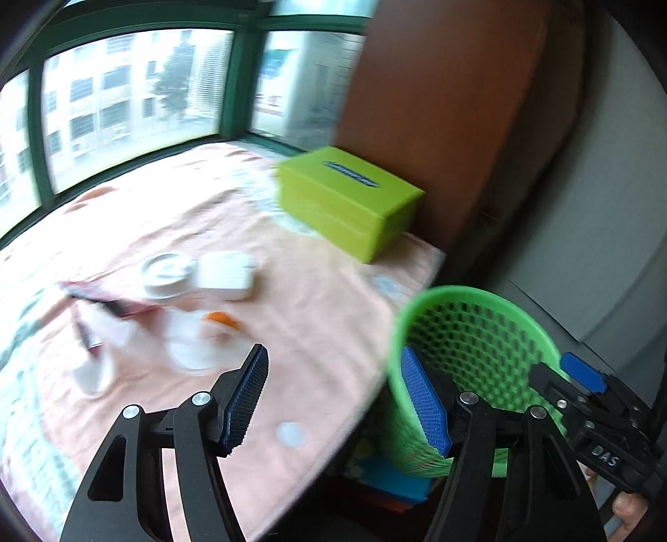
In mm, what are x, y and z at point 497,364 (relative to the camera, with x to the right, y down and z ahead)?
(279, 137, 355)

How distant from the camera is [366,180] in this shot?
0.376 m

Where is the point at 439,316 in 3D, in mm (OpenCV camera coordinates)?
(157, 48, 353)

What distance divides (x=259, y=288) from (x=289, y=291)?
0.037 meters

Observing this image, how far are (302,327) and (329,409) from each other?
0.097 metres

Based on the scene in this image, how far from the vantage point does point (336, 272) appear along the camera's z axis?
354mm

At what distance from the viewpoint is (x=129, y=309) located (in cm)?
19.6

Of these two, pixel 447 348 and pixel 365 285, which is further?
pixel 447 348

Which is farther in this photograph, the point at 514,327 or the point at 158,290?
the point at 514,327

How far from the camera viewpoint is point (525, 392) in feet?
0.936

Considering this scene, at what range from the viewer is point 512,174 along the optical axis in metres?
0.528

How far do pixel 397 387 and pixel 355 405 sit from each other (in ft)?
0.147

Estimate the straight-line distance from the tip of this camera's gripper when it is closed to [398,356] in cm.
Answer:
14.1

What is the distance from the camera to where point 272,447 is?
185 mm

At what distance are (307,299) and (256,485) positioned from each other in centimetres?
21.6

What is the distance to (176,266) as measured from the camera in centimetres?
27.1

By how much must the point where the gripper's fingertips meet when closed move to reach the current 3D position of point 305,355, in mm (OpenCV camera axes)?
(-28, 39, 126)

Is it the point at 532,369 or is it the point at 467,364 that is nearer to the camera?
the point at 532,369

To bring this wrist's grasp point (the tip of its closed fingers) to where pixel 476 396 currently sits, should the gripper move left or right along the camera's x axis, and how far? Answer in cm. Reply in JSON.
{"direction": "right", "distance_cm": 5.0}

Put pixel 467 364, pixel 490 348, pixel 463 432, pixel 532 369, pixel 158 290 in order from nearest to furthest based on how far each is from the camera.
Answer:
pixel 463 432 < pixel 532 369 < pixel 158 290 < pixel 490 348 < pixel 467 364

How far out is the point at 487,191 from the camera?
1.234ft

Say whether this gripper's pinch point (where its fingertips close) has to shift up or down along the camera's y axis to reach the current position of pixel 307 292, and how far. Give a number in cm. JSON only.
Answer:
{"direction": "up", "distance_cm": 2.4}

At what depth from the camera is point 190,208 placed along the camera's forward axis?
39.1cm

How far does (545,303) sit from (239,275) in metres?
0.773

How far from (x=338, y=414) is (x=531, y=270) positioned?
64.3 centimetres

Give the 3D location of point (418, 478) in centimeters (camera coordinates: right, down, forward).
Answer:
(14.5, 33.0, 32.6)

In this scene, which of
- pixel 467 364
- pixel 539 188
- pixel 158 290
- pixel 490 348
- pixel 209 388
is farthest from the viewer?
pixel 539 188
